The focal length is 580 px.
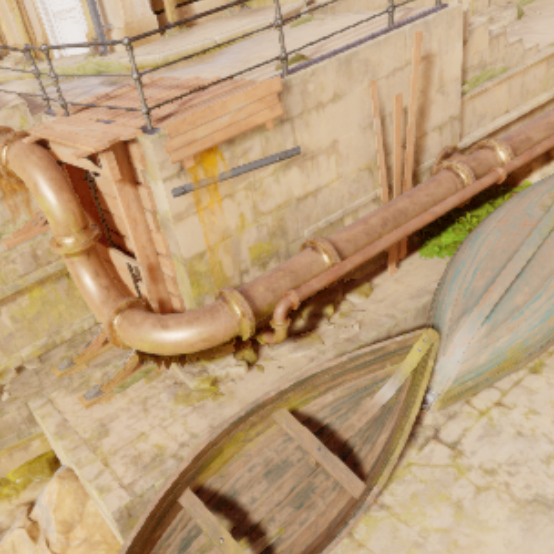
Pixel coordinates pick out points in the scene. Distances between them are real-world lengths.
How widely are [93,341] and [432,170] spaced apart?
604cm

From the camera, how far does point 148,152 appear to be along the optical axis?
6.77 meters

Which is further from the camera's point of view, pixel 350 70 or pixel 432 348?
pixel 350 70

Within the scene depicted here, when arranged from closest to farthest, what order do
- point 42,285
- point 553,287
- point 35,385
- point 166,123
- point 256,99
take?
point 166,123
point 256,99
point 553,287
point 35,385
point 42,285

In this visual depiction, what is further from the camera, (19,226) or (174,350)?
(19,226)

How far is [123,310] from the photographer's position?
24.6ft

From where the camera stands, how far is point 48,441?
27.4ft

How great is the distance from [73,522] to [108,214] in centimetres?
436

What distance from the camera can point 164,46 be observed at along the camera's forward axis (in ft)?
36.8

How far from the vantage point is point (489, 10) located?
46.7 feet

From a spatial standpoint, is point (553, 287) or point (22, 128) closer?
point (553, 287)

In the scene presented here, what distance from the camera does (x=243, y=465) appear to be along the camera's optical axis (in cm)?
720

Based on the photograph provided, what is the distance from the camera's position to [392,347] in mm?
7521

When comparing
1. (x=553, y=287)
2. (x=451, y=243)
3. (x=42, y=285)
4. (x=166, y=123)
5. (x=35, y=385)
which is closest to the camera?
(x=166, y=123)

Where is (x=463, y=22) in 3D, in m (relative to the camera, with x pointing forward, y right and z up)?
(9.86, 2.65, 3.71)

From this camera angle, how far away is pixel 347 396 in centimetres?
776

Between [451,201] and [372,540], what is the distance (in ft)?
16.0

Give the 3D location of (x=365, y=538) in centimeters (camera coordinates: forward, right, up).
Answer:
(662, 97, -301)

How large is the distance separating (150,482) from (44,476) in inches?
104

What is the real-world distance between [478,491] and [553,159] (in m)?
6.99

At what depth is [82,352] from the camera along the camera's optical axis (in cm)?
880

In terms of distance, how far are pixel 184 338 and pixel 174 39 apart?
7.19m

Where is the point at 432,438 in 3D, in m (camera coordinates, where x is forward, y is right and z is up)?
(7.45, 1.86, -2.04)
